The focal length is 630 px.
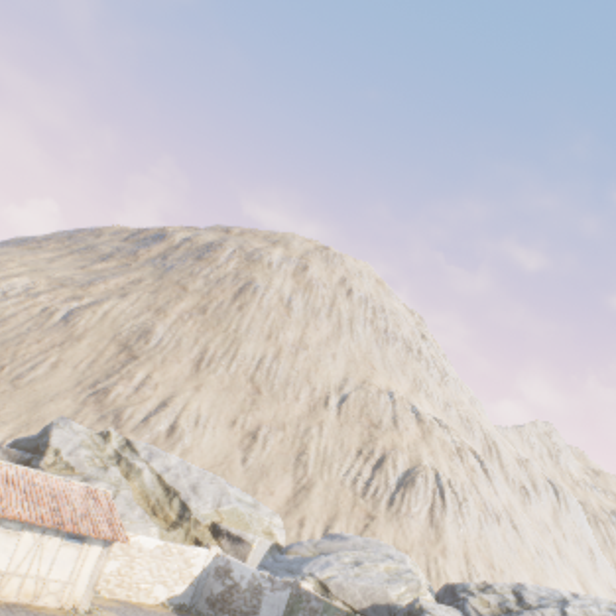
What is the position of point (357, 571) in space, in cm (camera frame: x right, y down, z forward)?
(241, 1318, 2957)

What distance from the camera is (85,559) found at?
25072mm

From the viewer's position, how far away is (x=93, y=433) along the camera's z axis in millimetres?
39006

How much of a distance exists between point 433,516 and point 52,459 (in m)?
33.9

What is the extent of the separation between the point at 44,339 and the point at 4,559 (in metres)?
48.3

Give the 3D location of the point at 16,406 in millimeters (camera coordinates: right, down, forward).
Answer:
(-24219, 9134, 58230)

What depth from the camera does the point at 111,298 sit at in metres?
79.6

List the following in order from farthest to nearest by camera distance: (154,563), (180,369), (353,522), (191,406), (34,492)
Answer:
1. (180,369)
2. (191,406)
3. (353,522)
4. (154,563)
5. (34,492)

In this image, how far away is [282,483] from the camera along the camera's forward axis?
56154 millimetres

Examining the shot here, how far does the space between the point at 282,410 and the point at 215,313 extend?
17928 mm

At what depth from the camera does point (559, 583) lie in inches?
2393

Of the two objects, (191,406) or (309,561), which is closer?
(309,561)

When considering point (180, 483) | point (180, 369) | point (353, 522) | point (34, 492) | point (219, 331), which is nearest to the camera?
point (34, 492)

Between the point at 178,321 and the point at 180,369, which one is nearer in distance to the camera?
the point at 180,369

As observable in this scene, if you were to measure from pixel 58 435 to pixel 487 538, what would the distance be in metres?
40.3

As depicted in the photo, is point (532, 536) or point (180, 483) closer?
point (180, 483)

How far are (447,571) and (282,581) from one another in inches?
1049

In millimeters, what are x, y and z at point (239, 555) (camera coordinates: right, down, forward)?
(-3557, 13171, 32408)

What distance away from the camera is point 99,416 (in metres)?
58.4

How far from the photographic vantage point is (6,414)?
5694 centimetres

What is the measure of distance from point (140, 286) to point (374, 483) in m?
41.6

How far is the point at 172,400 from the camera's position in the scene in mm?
62387

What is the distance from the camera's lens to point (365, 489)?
57.5 meters
